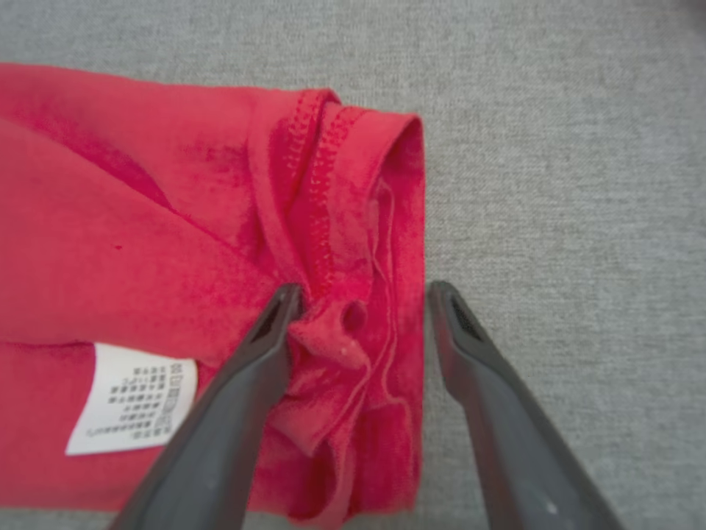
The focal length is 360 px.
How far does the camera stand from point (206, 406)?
0.07 metres

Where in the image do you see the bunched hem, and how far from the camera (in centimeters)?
[351, 192], 8.7 centimeters

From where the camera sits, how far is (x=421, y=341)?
97 millimetres

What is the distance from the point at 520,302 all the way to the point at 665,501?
57 mm

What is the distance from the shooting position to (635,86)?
10.9 cm

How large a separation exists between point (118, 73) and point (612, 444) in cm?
18.9

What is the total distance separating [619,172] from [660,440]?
0.07 metres

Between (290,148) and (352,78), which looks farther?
(352,78)

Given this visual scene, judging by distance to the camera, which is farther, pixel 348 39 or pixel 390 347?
pixel 348 39

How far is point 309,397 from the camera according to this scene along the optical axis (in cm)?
9.1

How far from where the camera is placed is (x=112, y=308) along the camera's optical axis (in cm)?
9.5

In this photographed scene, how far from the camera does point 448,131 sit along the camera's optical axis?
109mm

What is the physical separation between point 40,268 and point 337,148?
0.288 feet

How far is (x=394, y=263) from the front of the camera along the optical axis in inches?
3.92

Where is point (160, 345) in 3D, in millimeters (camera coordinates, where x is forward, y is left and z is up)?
(96, 51, -21)

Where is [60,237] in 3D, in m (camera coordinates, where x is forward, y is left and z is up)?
(0.098, 0.081, 0.008)

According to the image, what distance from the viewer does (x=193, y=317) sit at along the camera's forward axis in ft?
0.32

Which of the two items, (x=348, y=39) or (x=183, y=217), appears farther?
(x=348, y=39)
